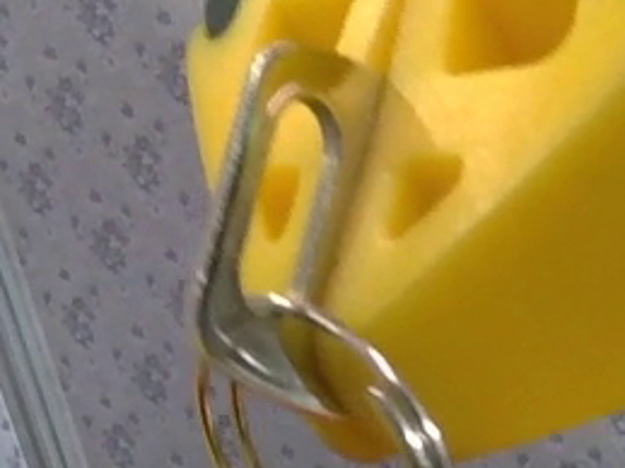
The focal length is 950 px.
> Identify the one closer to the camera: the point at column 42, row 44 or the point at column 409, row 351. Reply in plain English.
The point at column 409, row 351 is nearer.
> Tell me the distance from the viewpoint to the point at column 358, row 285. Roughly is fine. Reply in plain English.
The point at column 358, row 285 sits about 6 centimeters away.
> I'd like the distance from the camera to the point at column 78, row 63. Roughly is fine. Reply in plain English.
I'd say 80 centimeters.
